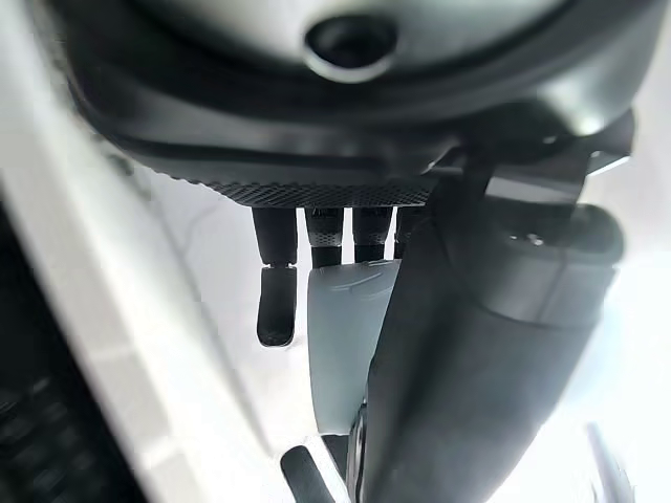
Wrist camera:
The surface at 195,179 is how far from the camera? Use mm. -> 65 mm
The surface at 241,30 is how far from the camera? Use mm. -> 41 mm
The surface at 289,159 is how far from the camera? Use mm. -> 55 mm
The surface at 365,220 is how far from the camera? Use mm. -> 147 mm
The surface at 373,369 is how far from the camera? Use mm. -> 81 mm
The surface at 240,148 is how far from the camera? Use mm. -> 53 mm
